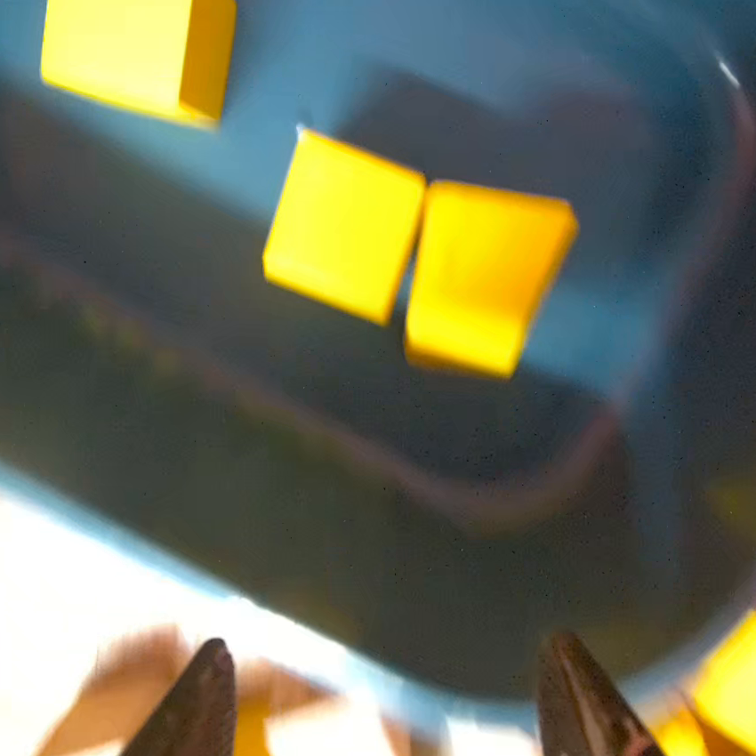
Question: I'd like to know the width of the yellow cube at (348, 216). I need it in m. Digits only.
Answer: 0.031

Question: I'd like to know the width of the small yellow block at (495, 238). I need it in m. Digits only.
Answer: 0.029

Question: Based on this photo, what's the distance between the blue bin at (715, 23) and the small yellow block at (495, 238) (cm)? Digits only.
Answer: 8.0

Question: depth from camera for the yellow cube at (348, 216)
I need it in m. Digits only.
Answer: 0.133

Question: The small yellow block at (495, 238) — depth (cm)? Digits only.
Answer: 13.1

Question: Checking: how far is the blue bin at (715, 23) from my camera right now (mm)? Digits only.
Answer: 149

